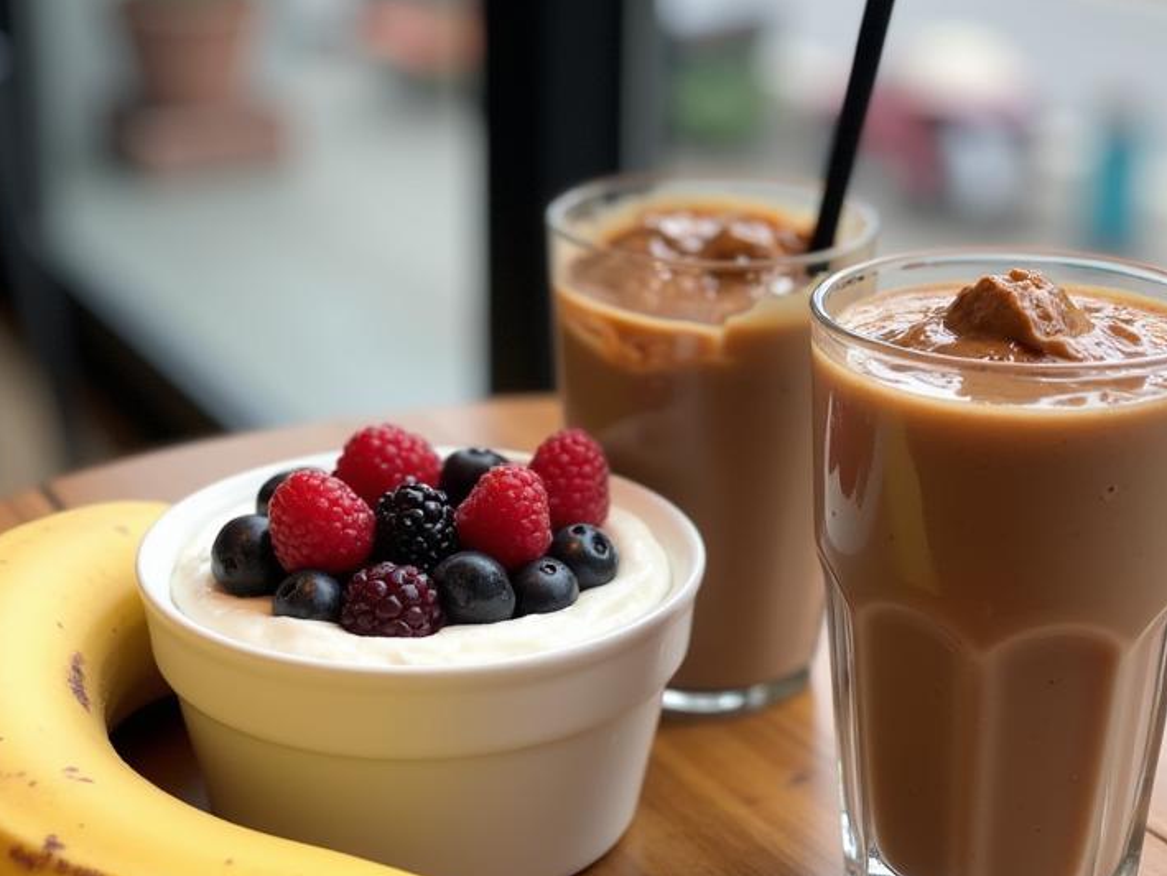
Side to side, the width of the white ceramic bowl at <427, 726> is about 0.10 m.
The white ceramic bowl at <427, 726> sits 0.62 m from the camera.
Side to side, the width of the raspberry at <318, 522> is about 0.02 m.
